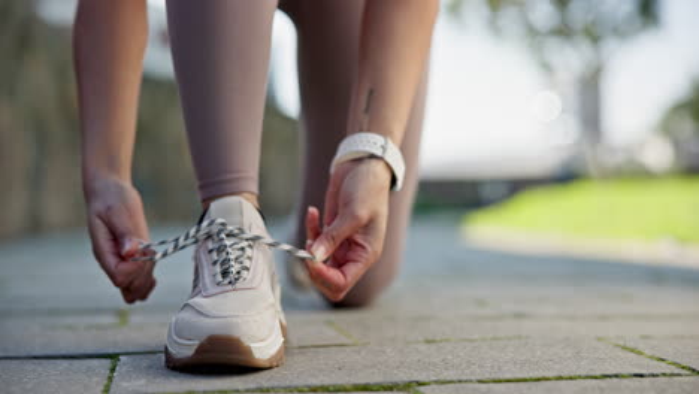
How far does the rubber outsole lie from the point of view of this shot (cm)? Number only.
101.4
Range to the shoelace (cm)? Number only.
108.5
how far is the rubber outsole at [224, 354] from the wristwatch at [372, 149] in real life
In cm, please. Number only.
27.4
